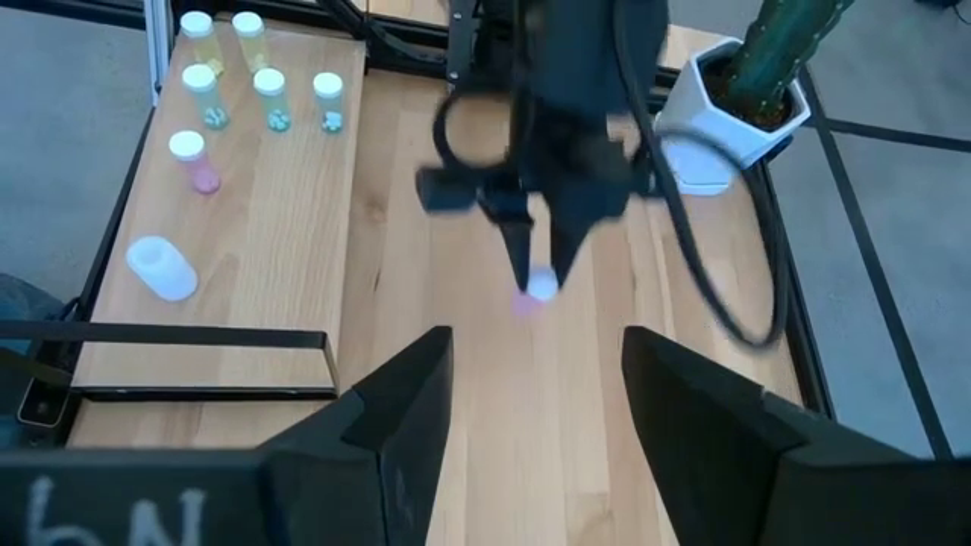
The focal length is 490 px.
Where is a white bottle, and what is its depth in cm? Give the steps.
Pixel: (157, 260)
Endpoints: (146, 284), (178, 252)
Apparent size = sqrt((178 - 146)**2 + (284 - 252)**2) = 45 px
True size ~ 3.5 cm
Distance = focal length * true size / apparent size = 490 * 3.5 / 45 = 38.1 cm
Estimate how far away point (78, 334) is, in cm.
26.6
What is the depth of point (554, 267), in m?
0.383
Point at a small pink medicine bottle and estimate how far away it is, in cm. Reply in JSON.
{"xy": [187, 144], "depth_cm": 40.6}
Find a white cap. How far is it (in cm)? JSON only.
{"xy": [328, 84], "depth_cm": 48.2}
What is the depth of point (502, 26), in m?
0.584
